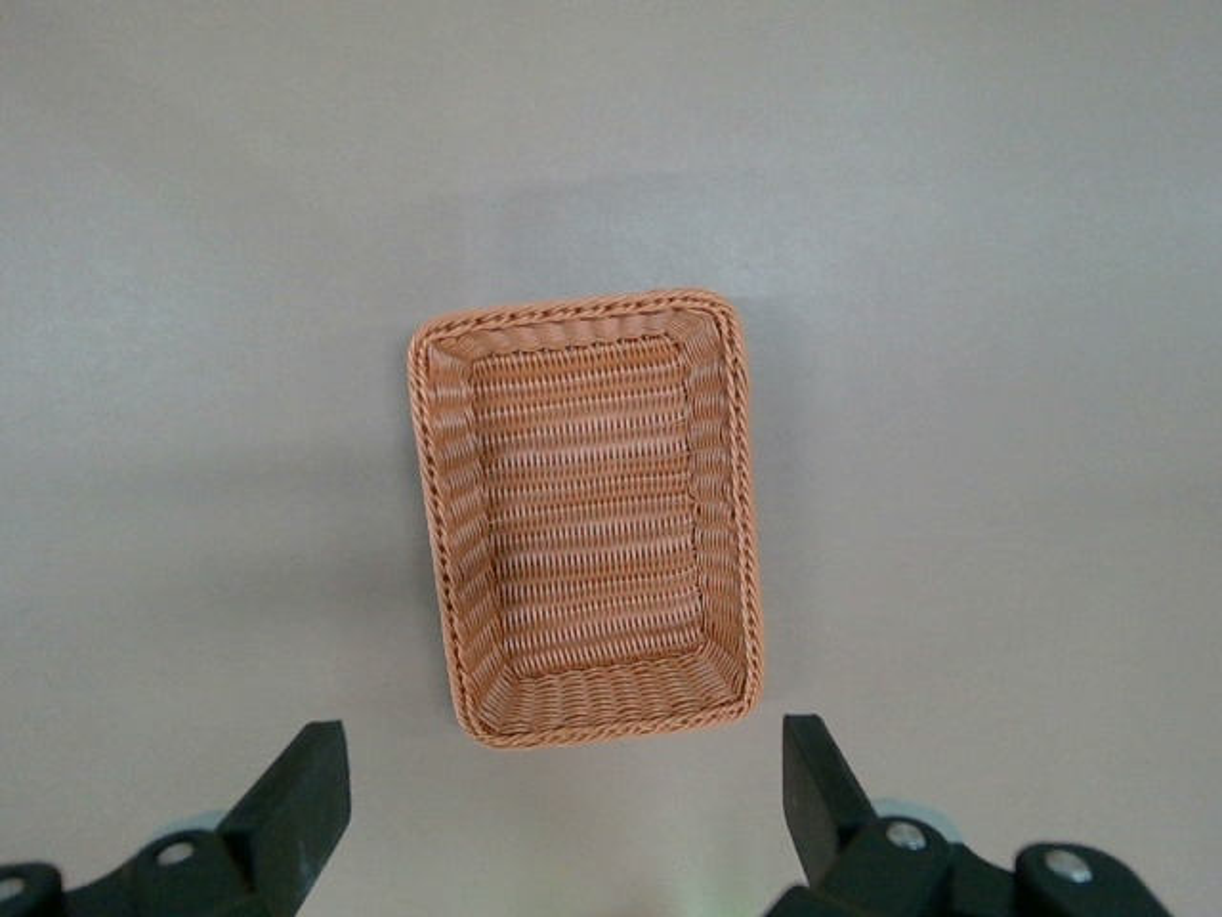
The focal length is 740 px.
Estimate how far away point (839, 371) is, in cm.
60.6
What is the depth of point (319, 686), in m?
0.634
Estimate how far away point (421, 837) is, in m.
0.662
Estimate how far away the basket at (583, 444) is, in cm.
57.6
